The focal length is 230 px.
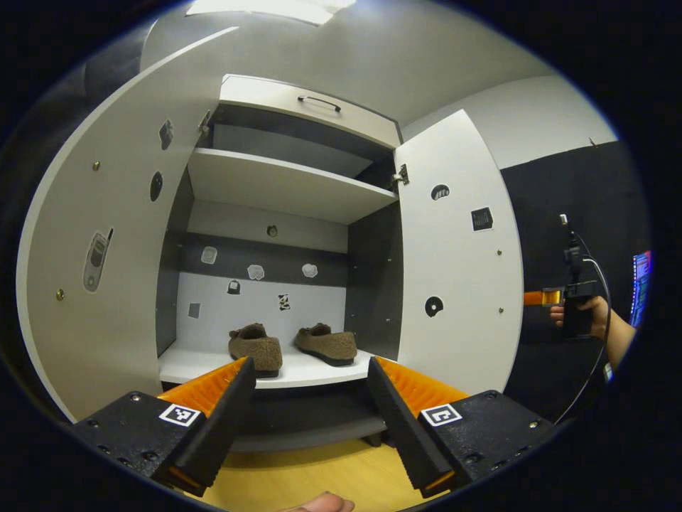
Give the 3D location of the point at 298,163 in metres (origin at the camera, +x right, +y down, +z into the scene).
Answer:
(-0.120, -0.317, 0.622)

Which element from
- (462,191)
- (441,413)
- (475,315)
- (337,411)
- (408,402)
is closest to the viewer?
(441,413)

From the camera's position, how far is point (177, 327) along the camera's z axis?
44.2 centimetres

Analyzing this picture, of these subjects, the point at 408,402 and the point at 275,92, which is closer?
the point at 408,402

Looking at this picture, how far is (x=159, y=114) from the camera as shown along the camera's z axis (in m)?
0.126

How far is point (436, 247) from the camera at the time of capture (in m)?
0.390

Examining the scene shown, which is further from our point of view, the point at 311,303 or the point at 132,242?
the point at 311,303

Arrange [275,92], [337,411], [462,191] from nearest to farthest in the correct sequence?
[462,191] < [275,92] < [337,411]

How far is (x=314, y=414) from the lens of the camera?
46.0 cm

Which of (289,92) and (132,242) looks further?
(289,92)

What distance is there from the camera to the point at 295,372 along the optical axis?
36.1cm

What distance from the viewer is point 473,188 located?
1.049 feet

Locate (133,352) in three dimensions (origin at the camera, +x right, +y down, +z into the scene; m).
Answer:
(-0.218, 0.119, 0.146)

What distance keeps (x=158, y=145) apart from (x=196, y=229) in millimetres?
403

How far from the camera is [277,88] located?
40.6 centimetres

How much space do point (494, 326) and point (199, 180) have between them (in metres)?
0.646

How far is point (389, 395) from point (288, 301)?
53.1 centimetres

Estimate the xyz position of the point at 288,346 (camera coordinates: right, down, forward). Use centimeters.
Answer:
(-13.8, 28.4, 56.8)

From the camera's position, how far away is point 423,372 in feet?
1.145

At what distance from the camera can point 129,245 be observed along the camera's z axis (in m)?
0.149

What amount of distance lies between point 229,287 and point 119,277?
0.417 meters

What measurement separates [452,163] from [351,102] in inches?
15.05

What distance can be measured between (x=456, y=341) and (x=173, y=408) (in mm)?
373
